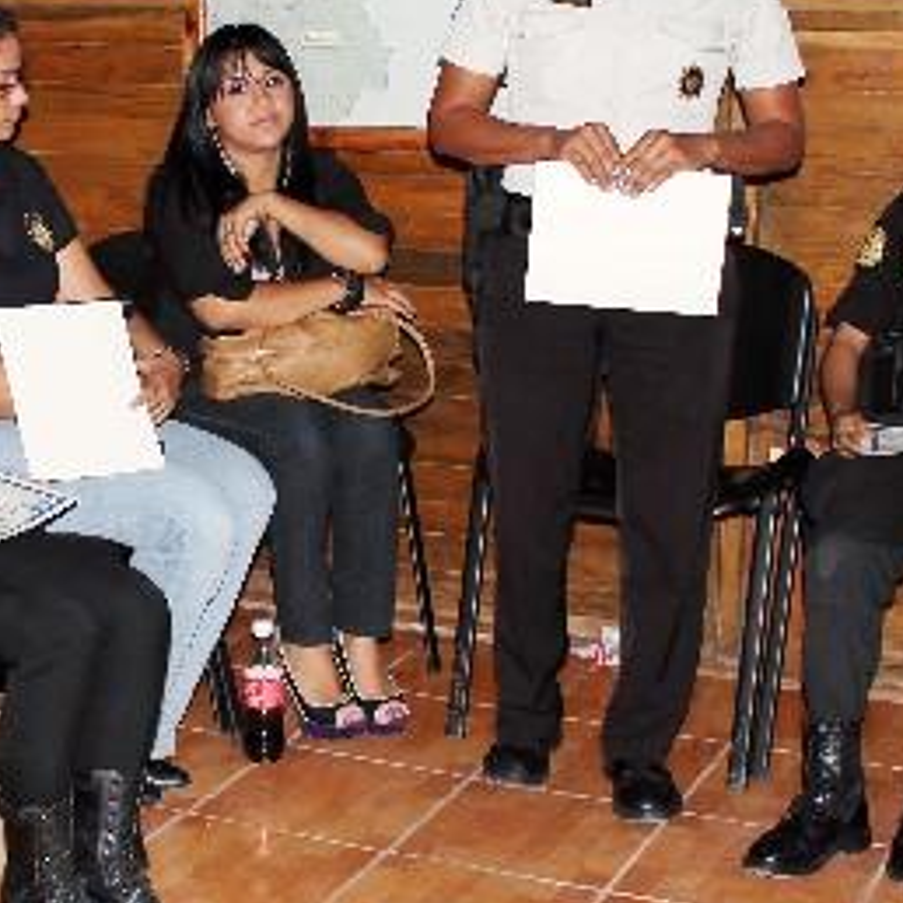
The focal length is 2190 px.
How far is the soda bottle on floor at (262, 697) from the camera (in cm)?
376.0
